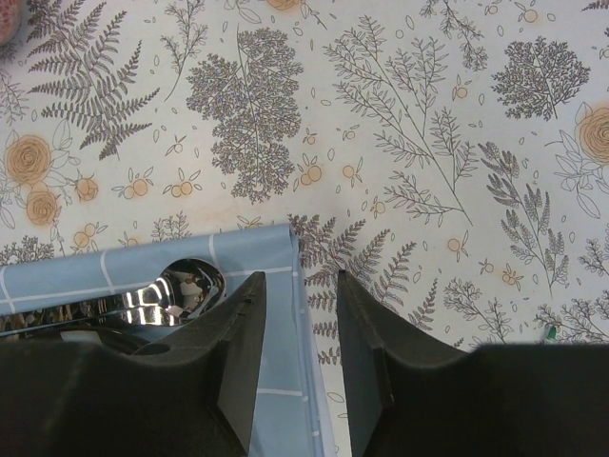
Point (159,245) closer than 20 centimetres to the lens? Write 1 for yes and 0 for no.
0
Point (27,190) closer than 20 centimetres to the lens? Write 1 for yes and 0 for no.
0
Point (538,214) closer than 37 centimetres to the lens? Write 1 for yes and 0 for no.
1
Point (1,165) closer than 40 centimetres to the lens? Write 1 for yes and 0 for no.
1
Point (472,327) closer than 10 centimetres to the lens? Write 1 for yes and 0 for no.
0
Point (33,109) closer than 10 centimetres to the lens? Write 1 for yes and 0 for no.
0
